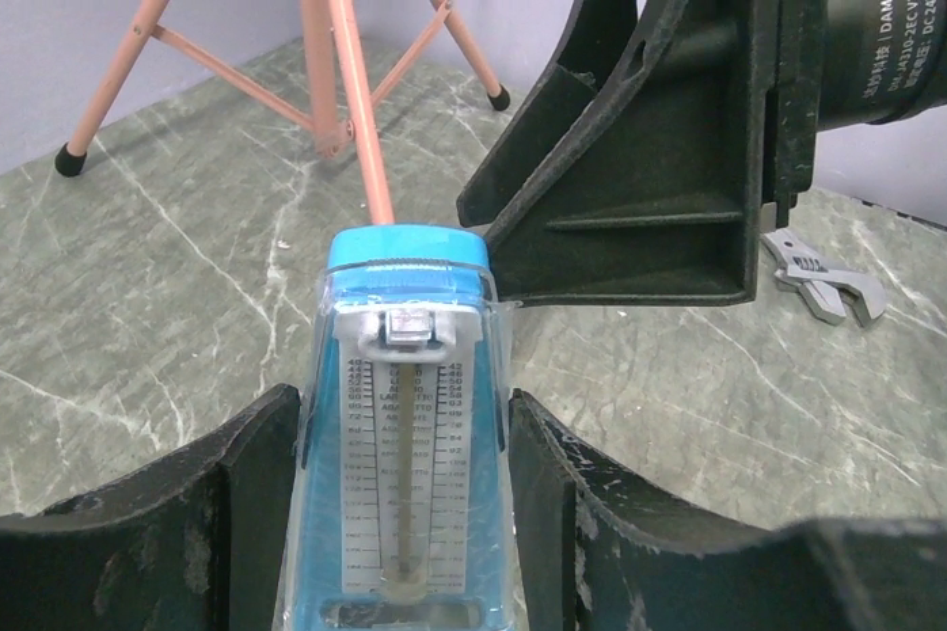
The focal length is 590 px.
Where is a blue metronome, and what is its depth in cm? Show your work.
Position in the image: (398, 546)
Opposite edges: (298, 437), (503, 438)
Apparent size = √((503 − 298)² + (438 − 437)²) = 205 px
True size ≈ 4.5 cm
Depth = focal length × true size / apparent size = 590 × 4.5 / 205 = 13.0 cm
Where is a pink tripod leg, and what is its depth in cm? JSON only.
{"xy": [71, 156], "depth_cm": 47.3}
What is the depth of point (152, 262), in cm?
42.2
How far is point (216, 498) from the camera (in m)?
0.08
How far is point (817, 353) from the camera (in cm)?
38.9
